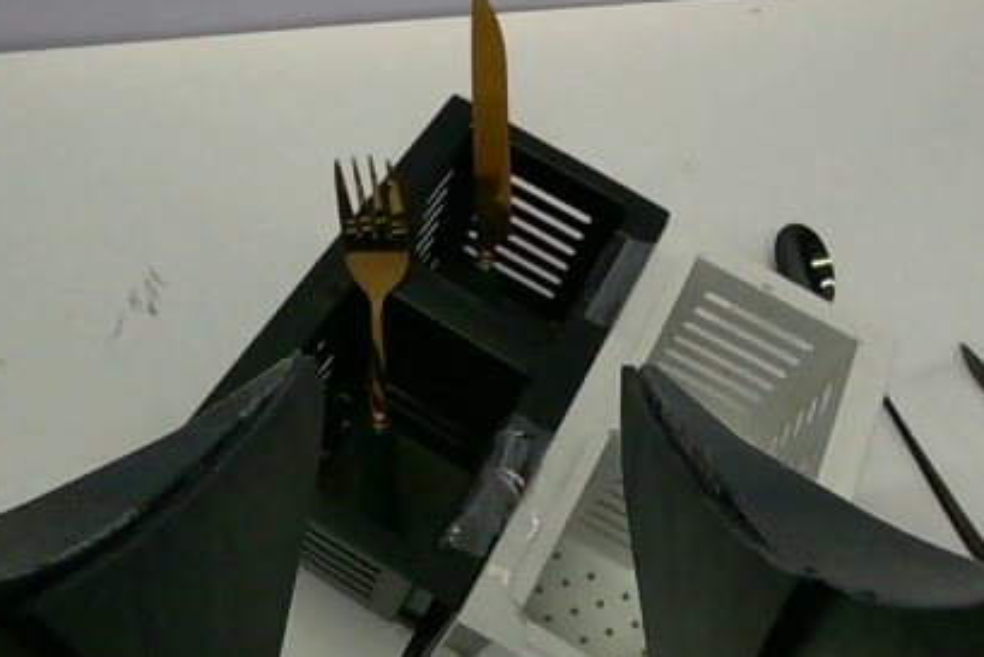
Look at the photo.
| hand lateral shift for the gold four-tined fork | 4 centimetres to the left |
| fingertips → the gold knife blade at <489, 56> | 26 centimetres |
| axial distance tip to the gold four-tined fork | 14 centimetres |
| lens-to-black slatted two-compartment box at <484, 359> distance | 35 centimetres |
